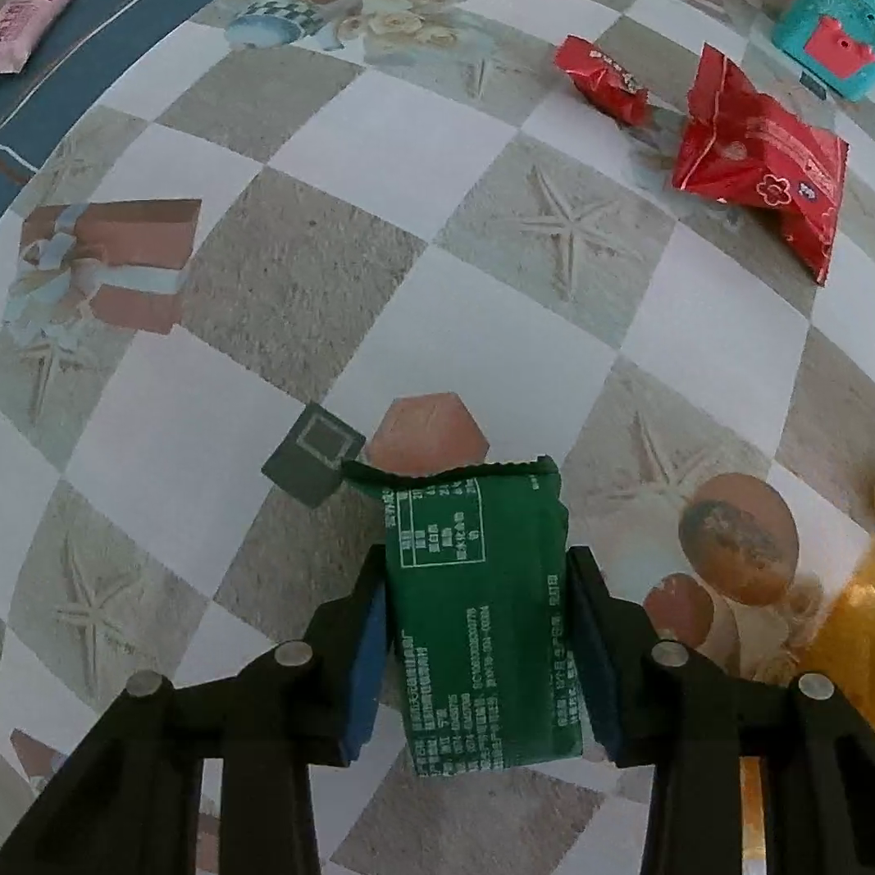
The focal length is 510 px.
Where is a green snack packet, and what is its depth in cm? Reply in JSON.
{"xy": [478, 623], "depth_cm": 10.2}
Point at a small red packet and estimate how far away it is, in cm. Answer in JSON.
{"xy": [601, 78], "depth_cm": 14.8}
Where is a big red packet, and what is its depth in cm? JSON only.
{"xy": [765, 172], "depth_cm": 12.9}
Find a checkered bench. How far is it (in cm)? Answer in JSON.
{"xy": [330, 279], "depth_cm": 13.8}
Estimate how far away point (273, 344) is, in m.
0.133
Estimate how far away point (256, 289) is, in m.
0.135
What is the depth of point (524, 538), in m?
0.106
